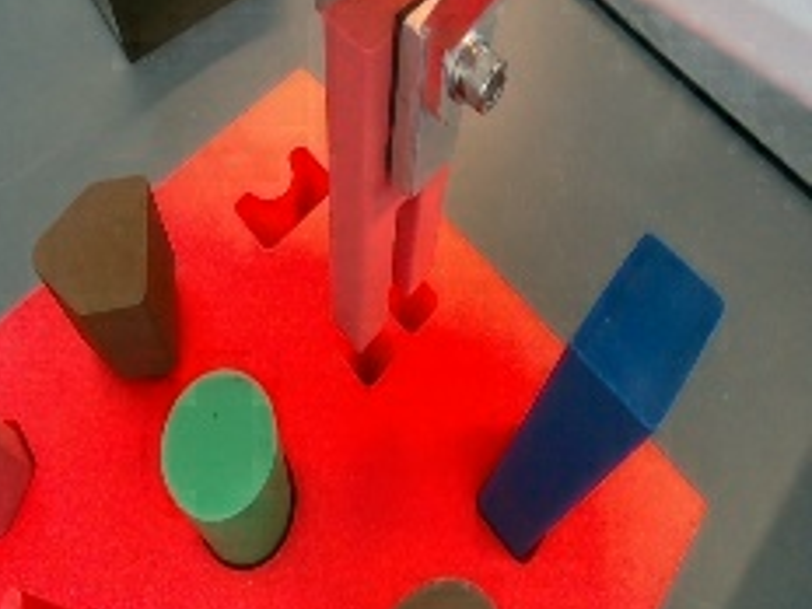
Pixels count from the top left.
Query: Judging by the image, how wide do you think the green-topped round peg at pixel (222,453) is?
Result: 3.1 cm
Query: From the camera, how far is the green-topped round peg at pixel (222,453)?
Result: 15.4 cm
